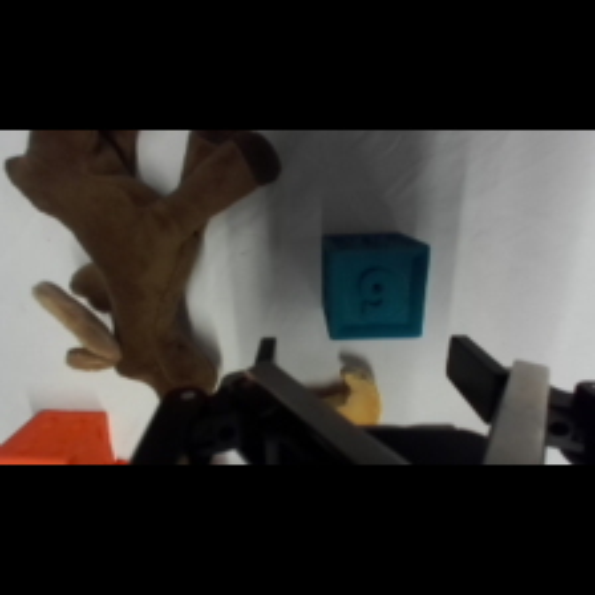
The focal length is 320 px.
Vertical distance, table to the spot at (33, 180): 4.5 centimetres.
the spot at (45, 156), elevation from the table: 4.7 centimetres.
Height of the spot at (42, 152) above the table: 4.7 centimetres.
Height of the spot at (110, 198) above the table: 4.8 centimetres.
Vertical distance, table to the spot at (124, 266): 5.3 centimetres.
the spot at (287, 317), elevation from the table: 0.0 centimetres.
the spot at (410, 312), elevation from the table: 4.8 centimetres.
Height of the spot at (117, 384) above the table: 0.0 centimetres.
